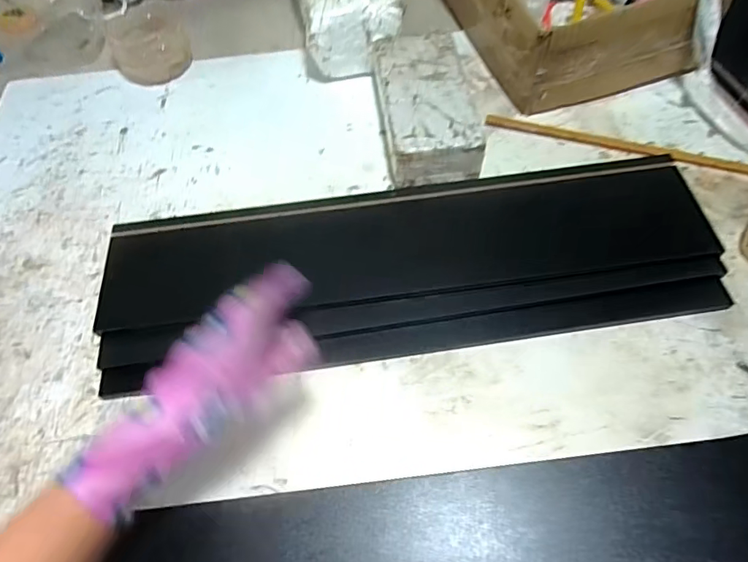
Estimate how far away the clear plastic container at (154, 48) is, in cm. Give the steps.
Edge pixels: (131, 8), (167, 82)
Actual size ≈ 11.8 cm
Size in the image = √((167 − 131)² + (82 − 8)²) = 82 px
Focal length ≈ 490 px
Depth = focal length × actual size ÷ size in the image = 490 × 11.8 ÷ 82 = 70.5 cm
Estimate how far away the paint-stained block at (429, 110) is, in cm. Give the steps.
Edge pixels: (416, 35), (442, 183)
Actual size ≈ 18.5 cm
Size in the image = √((442 − 416)² + (183 − 35)²) = 150 px
Depth = focal length × actual size ÷ size in the image = 490 × 18.5 ÷ 150 = 60.4 cm
